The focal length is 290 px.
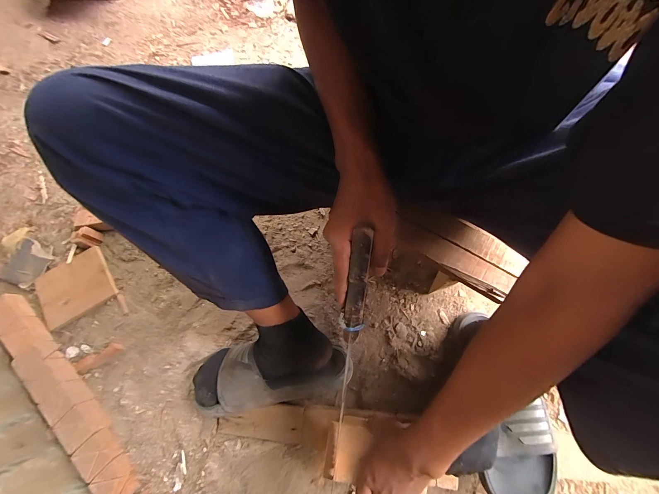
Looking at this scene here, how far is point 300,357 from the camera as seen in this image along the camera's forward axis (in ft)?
1.517

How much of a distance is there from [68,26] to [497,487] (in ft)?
5.017

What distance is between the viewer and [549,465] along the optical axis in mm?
389

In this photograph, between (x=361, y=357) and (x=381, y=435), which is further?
(x=361, y=357)

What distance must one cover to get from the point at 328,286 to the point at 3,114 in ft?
3.420

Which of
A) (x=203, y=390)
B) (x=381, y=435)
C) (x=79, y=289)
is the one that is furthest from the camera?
(x=79, y=289)

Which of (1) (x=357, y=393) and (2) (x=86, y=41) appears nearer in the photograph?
(1) (x=357, y=393)

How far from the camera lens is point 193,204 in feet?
1.053

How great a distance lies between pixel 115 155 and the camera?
281 mm

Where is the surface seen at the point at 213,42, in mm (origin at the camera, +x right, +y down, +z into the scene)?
(-328, -579, 813)

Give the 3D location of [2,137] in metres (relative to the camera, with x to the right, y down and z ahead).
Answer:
(-0.858, -0.288, 0.755)

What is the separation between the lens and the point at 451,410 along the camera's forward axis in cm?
27.2

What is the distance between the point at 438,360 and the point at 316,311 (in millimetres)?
238

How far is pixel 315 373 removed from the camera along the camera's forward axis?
46.6 centimetres

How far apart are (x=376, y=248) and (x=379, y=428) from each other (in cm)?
25.1

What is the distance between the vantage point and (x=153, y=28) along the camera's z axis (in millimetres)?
843

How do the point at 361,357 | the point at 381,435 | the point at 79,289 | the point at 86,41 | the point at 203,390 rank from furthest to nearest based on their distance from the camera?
the point at 86,41 > the point at 79,289 > the point at 361,357 > the point at 203,390 > the point at 381,435

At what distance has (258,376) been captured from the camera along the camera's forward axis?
45.8 centimetres

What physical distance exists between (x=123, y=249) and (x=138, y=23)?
71.1cm

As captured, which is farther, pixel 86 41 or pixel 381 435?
pixel 86 41

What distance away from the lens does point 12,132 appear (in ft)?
2.505

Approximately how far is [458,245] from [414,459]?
286 mm

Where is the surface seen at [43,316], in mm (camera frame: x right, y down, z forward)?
(-586, 143, 589)
